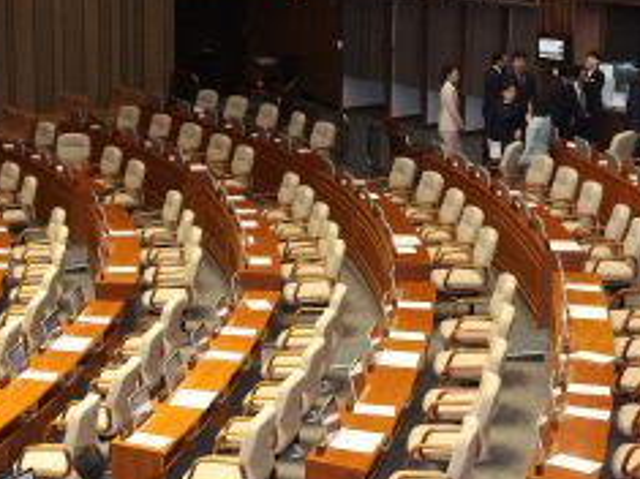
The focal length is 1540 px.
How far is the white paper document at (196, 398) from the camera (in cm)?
1000.0
